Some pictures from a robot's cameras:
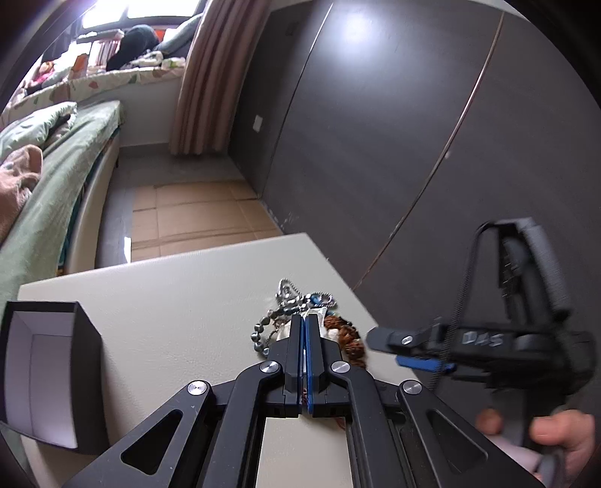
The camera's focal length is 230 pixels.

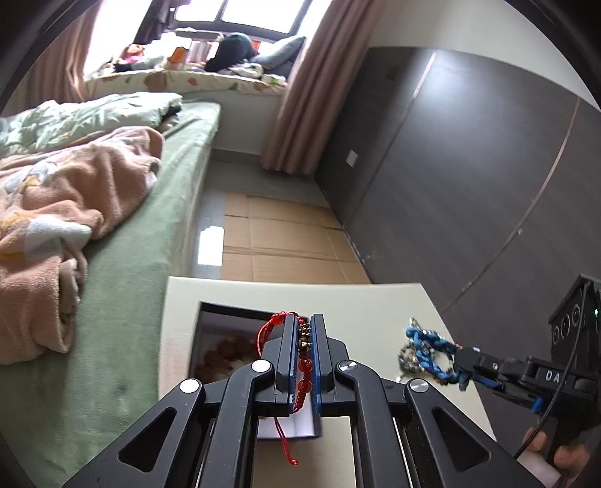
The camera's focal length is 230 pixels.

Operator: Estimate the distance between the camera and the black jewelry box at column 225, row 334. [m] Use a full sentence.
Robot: The photo places the black jewelry box at column 225, row 334 at a depth of 0.212 m.
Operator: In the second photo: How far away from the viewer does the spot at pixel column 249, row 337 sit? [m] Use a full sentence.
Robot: The camera sees the spot at pixel column 249, row 337 at a depth of 0.220 m.
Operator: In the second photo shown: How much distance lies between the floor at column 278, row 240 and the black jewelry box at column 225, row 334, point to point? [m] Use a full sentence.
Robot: Taking depth into account, the floor at column 278, row 240 and the black jewelry box at column 225, row 334 are 0.891 m apart.
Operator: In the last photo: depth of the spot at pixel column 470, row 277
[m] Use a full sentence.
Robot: Along the camera's viewing axis, the spot at pixel column 470, row 277 is 0.602 m out.
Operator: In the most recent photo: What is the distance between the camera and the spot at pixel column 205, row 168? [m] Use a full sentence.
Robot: The camera sees the spot at pixel column 205, row 168 at a depth of 0.962 m.
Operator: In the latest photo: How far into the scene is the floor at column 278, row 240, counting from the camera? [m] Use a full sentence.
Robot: From the look of it, the floor at column 278, row 240 is 1.086 m from the camera.
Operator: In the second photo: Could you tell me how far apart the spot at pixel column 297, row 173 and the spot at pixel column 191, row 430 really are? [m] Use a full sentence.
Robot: The straight-line distance between the spot at pixel column 297, row 173 and the spot at pixel column 191, row 430 is 1.808 m.
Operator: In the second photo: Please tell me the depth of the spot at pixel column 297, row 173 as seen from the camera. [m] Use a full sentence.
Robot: The camera sees the spot at pixel column 297, row 173 at a depth of 1.705 m.
